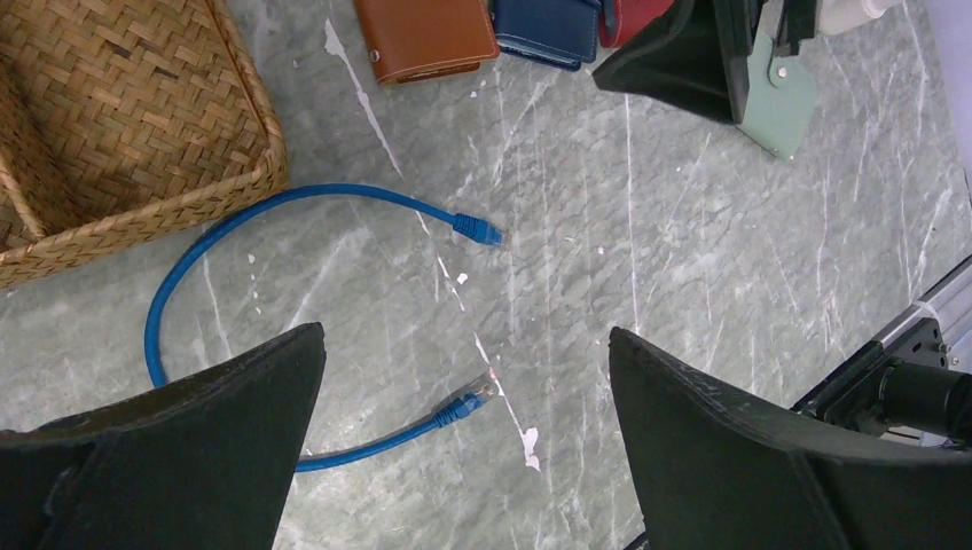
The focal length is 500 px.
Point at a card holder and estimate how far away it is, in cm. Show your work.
Location: (430, 39)
Edge pixels: (366, 44), (490, 23)
Size in pixels = √((490 − 366)² + (44 − 23)²) = 126 px
Physical size ≈ 7.9 cm
Distance from the camera = focal length × physical size ÷ size in pixels = 500 × 7.9 ÷ 126 = 31.3 cm
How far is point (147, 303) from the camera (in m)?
0.262
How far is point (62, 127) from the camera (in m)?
0.244
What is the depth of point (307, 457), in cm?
29.6
